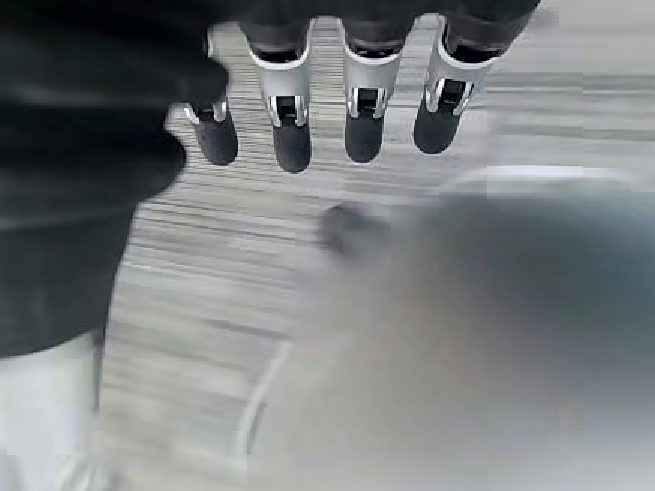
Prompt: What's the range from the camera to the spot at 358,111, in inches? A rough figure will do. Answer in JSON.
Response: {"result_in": 8}

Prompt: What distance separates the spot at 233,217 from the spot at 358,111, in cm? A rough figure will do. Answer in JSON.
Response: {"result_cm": 50}

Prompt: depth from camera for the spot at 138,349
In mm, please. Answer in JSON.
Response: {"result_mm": 708}

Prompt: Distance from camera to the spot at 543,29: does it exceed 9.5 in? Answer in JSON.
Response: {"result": true}

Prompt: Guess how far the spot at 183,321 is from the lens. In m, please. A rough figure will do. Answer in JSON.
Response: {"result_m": 0.69}

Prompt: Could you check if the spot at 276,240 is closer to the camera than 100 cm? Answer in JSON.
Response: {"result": true}

